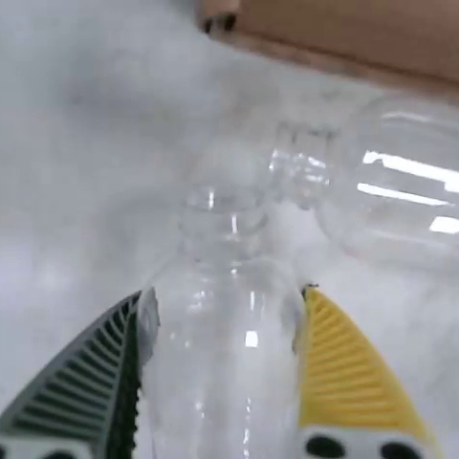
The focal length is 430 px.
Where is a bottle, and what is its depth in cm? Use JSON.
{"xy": [404, 188], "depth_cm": 12.9}
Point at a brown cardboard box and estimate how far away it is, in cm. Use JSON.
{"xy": [434, 47], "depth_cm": 11.4}
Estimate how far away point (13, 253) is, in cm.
13.5
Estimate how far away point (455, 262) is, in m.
0.14
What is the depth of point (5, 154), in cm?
12.4
